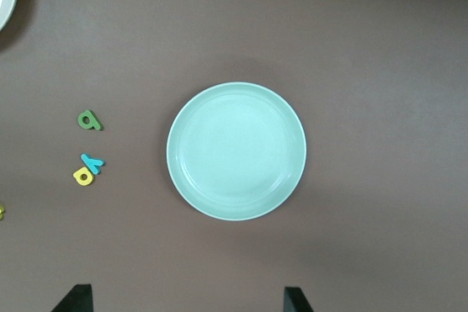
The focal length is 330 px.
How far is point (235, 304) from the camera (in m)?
0.542
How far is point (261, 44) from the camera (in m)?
0.454
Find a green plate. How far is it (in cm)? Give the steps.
Location: (236, 150)
Edges: (166, 151), (306, 151)
Apparent span = 306 − 166 = 140 px
Real span ≈ 20.0 cm
Depth = focal length × real span / apparent span = 330 × 20.0 / 140 = 47.1 cm
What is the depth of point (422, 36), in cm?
45.5
